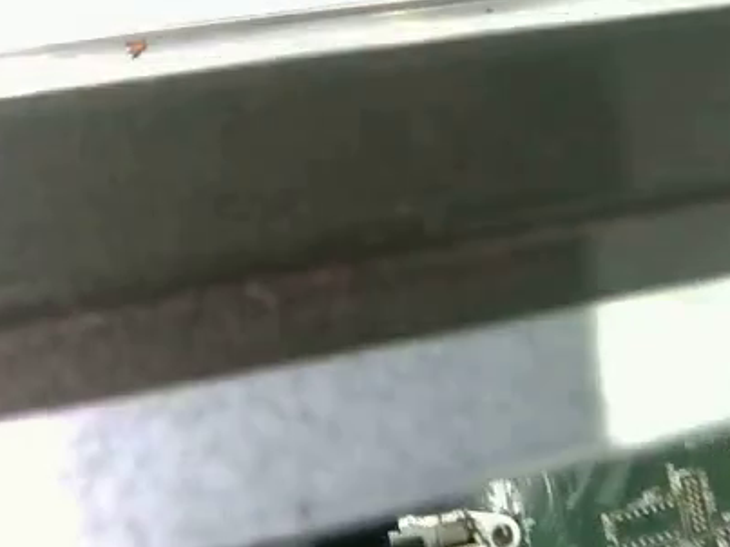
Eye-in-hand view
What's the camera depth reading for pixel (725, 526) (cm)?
Its depth is about 20.3 centimetres.
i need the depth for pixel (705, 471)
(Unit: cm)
It's roughly 20.3 centimetres from the lens.
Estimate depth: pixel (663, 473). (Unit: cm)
Around 20.0 centimetres.
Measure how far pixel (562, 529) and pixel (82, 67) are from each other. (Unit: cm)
Best guess: 17.9 centimetres.
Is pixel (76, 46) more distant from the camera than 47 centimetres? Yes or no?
No.
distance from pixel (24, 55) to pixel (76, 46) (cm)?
About 1.4 centimetres, straight-line.
